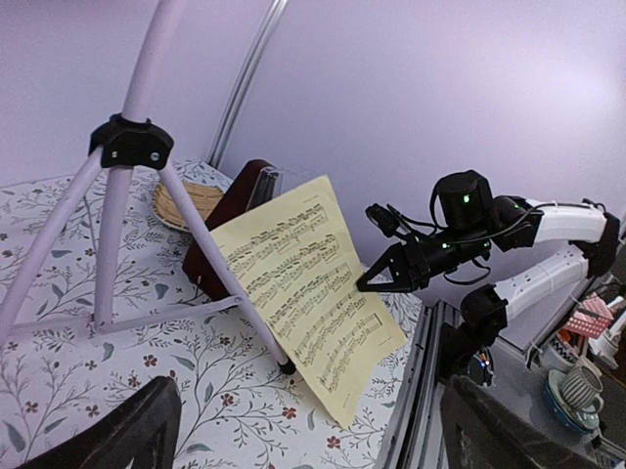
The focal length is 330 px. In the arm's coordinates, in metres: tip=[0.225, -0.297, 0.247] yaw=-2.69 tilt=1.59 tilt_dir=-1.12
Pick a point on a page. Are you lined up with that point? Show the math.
Page: pixel (288, 249)
Where the gripper would land if lowered straight down: below the image
Offset right in the image ~ 0.017 m
Offset up in the image ~ 0.293 m
Image right, in the arm's axes = (cos(yaw), sin(yaw)) = (cos(-2.69), sin(-2.69)) = (-0.900, -0.436)
Image up, in the arm's axes = (-sin(yaw), cos(yaw)) = (0.436, -0.900)
Move = offset right * image right + offset up * image up = 0.017 * (-0.900, -0.436) + 0.293 * (0.436, -0.900) = (0.112, -0.271) m
New position = tip + move = (0.225, -0.297) + (0.112, -0.271) = (0.337, -0.568) m
Distance to move = sqrt(0.112**2 + (-0.271)**2) = 0.293 m
Lined up (within 0.02 m)? 0.293 >= 0.02, so no
